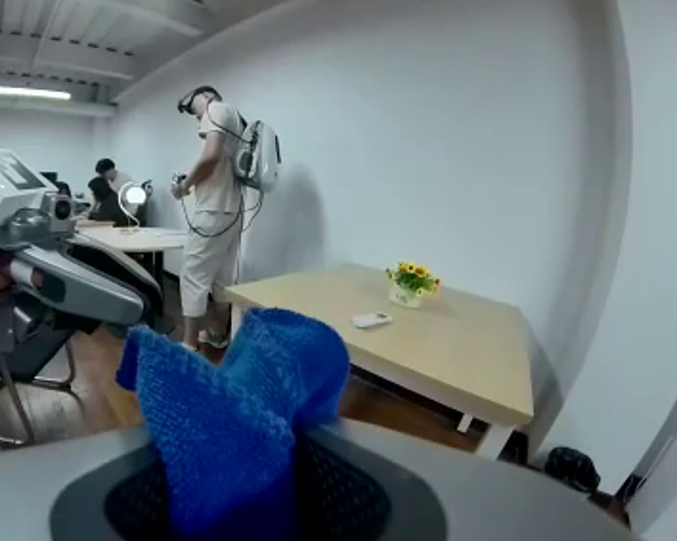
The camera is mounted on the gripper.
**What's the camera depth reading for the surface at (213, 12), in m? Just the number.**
1.90

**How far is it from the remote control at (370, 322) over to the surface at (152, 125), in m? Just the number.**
3.41

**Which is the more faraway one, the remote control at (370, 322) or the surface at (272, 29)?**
surface at (272, 29)

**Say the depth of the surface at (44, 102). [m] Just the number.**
2.39

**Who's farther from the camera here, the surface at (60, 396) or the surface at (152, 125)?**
surface at (152, 125)

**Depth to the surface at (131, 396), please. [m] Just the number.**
1.15

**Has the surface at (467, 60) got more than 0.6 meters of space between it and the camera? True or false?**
true

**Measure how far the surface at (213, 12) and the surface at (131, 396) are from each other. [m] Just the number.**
3.11

